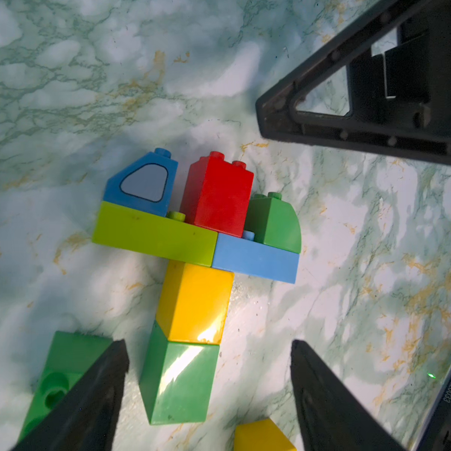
how far should the hand go to the side and up or down to be in front of the lime bar located at (152, 235) -> Left: 27 mm, up: 19 mm
Would the hand remain short of the light blue bar located at (256, 259) following a 30 mm forward move along its axis? -> Yes
How much more forward travel do the fingers need to be level with the lime bar located at (152, 235)? -> Around 50 mm
Move the jaws to point at the single green brick located at (66, 374): how far each way? -> Left: 57 mm, down: 15 mm
How far past the fingertips, in the pointing direction, is the yellow brick located at (194, 303)? -> Around 42 mm
